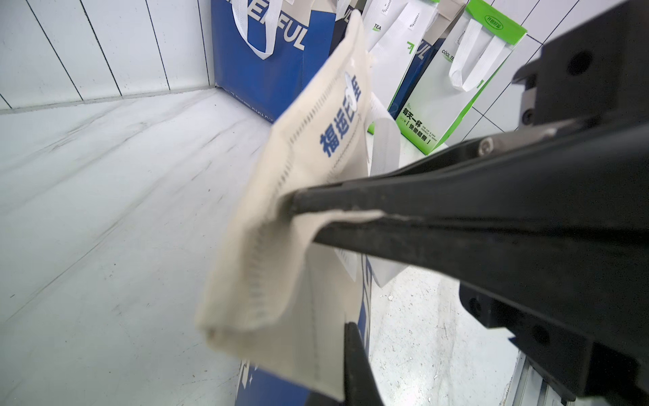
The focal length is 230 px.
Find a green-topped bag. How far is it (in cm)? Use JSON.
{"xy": [485, 36], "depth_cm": 42.3}
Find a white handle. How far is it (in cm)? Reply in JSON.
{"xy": [271, 23], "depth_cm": 34.8}
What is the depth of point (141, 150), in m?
0.33
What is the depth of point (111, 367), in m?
0.20
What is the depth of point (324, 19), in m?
0.36
